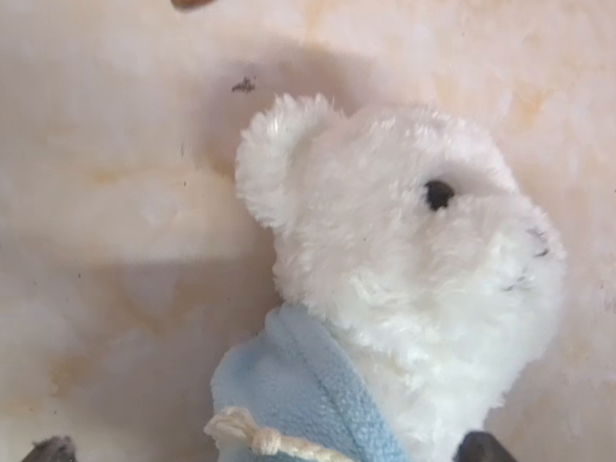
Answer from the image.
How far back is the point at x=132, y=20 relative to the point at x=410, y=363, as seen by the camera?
Approximately 4.2 cm
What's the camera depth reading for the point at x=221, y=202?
Approximately 24.7 cm
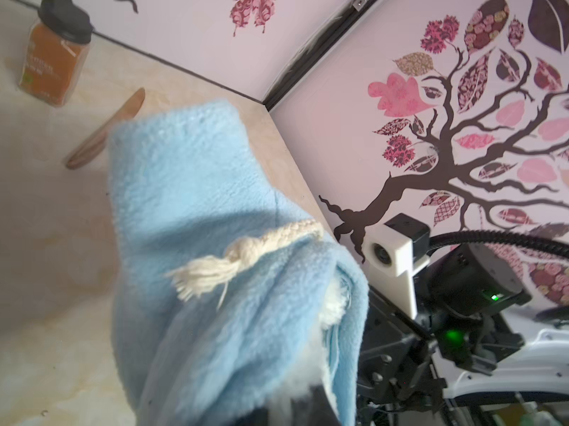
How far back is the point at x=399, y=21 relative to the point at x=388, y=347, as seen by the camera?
Approximately 46.0 cm
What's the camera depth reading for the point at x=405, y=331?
Approximately 20.8 cm
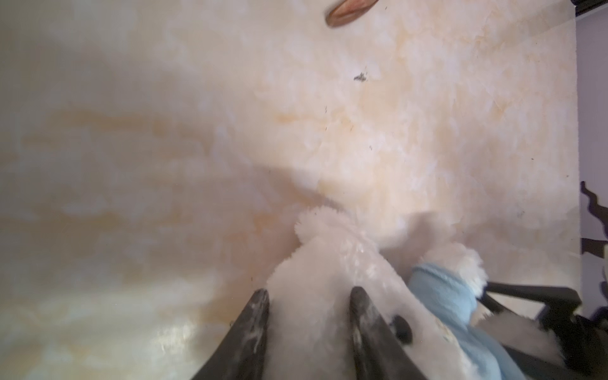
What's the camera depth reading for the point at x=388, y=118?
Approximately 20.5 cm
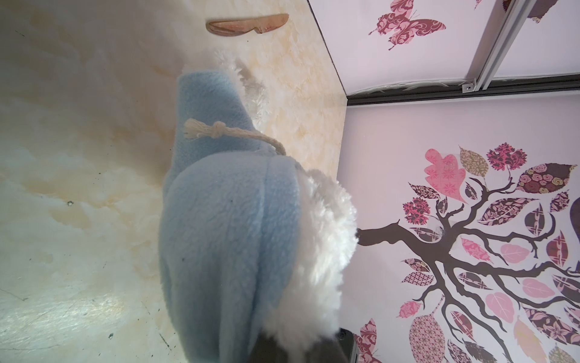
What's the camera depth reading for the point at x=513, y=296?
Approximately 53.8 cm
